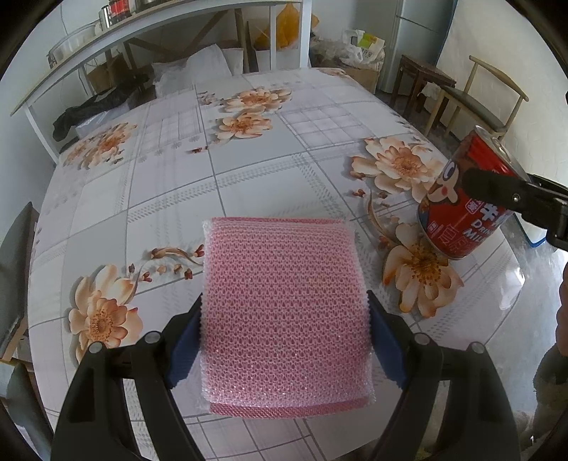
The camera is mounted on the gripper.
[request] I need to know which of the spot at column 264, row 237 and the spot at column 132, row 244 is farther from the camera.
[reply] Comparing the spot at column 132, row 244 and the spot at column 264, row 237, the more distant object is the spot at column 132, row 244.
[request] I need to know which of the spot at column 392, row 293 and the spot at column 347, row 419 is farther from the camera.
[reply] Comparing the spot at column 347, row 419 and the spot at column 392, row 293, the more distant object is the spot at column 392, row 293.
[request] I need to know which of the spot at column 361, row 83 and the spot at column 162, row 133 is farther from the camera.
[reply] Comparing the spot at column 162, row 133 and the spot at column 361, row 83, the more distant object is the spot at column 361, row 83.
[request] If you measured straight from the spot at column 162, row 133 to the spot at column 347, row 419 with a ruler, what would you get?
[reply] The distance from the spot at column 162, row 133 to the spot at column 347, row 419 is 363 mm.
